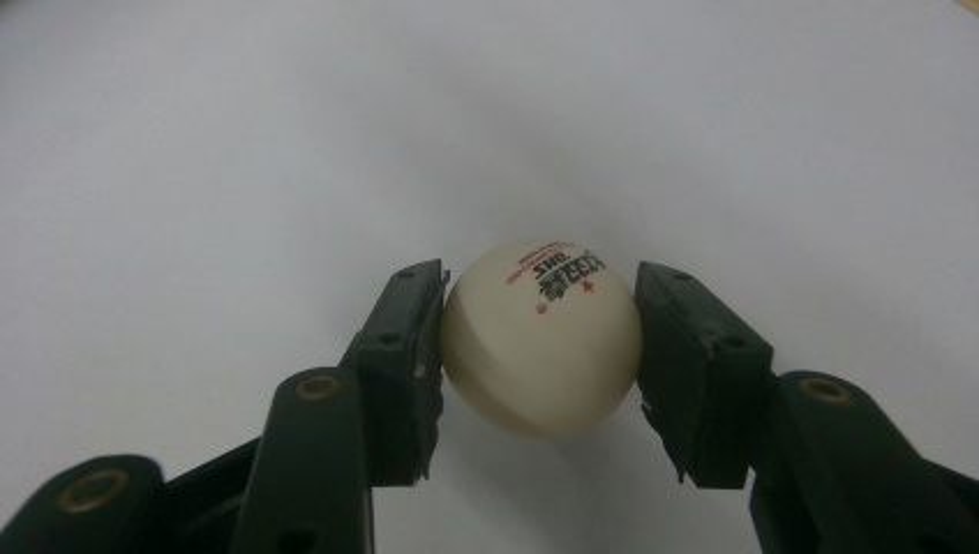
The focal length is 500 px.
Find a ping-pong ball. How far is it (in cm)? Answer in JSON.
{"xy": [566, 388], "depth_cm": 7.7}
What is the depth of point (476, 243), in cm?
15.1
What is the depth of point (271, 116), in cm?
16.2
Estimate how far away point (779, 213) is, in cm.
15.6
